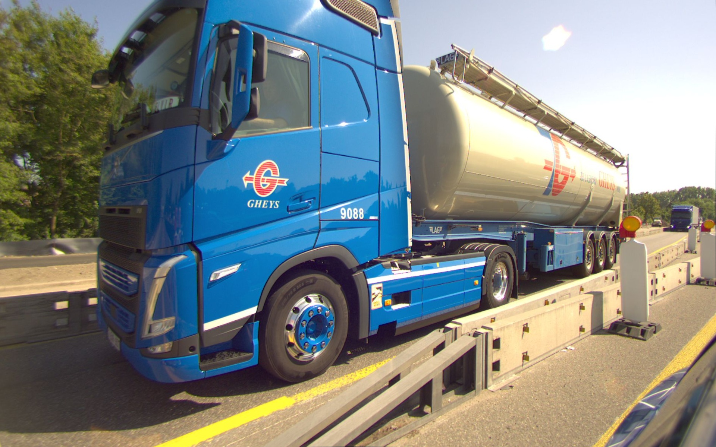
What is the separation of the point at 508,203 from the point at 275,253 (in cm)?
514

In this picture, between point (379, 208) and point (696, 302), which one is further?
point (696, 302)

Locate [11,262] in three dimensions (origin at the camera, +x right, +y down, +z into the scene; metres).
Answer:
(-8.68, 1.04, 9.40)

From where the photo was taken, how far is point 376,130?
3.90m

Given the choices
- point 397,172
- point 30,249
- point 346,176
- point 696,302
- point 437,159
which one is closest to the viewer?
point 346,176

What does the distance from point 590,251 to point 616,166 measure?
14.4 feet

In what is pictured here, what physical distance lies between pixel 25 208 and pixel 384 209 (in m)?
15.8

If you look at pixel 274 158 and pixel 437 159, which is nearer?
pixel 274 158

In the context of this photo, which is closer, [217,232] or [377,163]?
[217,232]

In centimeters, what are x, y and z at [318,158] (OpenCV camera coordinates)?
(-31, -53, 334)

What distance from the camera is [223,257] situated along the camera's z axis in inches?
112

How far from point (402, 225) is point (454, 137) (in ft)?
5.90

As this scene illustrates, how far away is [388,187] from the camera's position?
4065 mm

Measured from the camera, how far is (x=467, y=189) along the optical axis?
18.2 feet

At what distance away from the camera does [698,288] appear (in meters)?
8.19

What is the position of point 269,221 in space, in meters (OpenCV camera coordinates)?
(-0.69, 0.02, 3.04)

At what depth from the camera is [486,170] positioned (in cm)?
567

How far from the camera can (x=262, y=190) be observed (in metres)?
3.00

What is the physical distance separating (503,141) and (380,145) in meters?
2.93

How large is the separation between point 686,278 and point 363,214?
894cm

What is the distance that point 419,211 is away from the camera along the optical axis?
5142 millimetres

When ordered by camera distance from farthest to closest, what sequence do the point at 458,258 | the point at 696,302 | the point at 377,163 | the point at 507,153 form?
1. the point at 696,302
2. the point at 507,153
3. the point at 458,258
4. the point at 377,163

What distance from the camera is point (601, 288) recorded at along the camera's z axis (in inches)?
258
